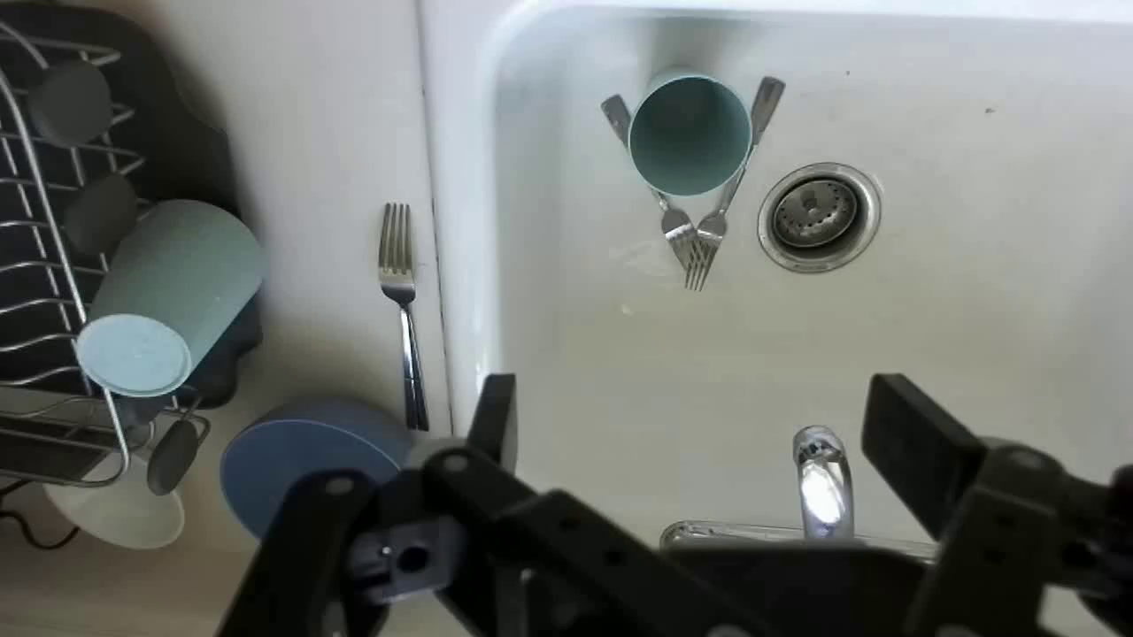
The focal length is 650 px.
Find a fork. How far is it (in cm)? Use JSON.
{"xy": [403, 300], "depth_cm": 49.3}
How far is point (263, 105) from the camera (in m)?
0.433
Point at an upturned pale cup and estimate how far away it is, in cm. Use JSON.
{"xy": [167, 300], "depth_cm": 35.8}
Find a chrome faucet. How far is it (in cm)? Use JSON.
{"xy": [824, 486], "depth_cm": 34.0}
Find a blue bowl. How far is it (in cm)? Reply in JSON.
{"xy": [283, 452], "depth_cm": 56.2}
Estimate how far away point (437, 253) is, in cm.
47.5
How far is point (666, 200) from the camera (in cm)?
61.8
